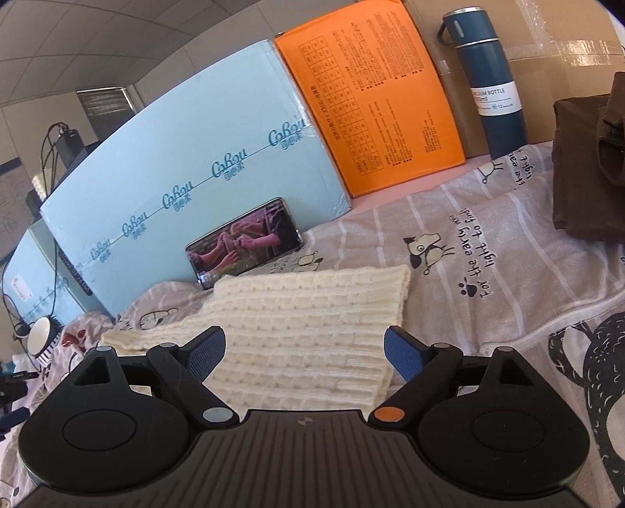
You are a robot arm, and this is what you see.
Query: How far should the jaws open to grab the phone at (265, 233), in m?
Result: 0.073
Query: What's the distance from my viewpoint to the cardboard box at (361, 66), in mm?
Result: 345
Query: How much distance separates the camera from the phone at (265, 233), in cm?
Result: 39.8
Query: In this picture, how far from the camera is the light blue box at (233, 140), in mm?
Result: 358
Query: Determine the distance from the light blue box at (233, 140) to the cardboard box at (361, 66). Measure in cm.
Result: 21.2
